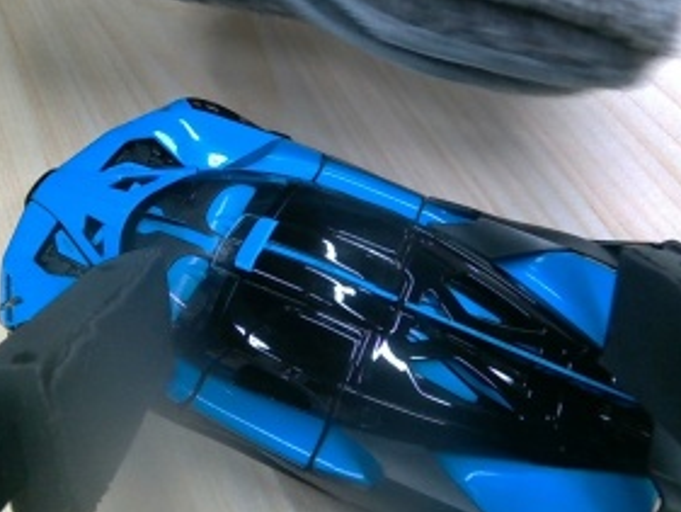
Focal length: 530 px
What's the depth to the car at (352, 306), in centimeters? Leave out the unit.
9.9
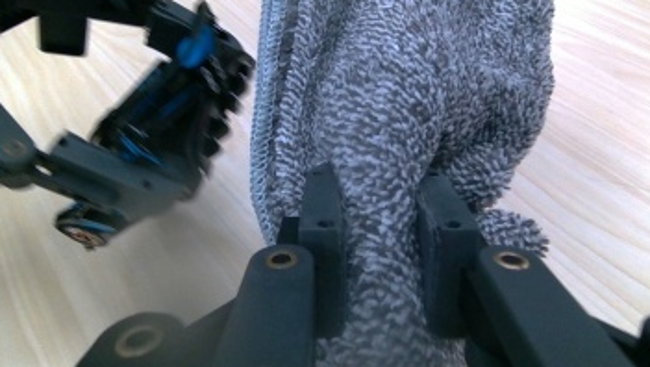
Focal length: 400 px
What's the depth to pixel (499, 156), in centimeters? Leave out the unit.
11.0
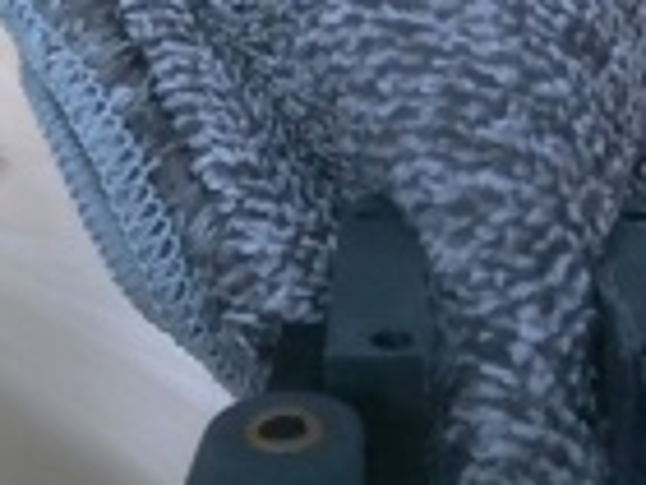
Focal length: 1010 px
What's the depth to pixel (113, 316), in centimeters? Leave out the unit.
25.0
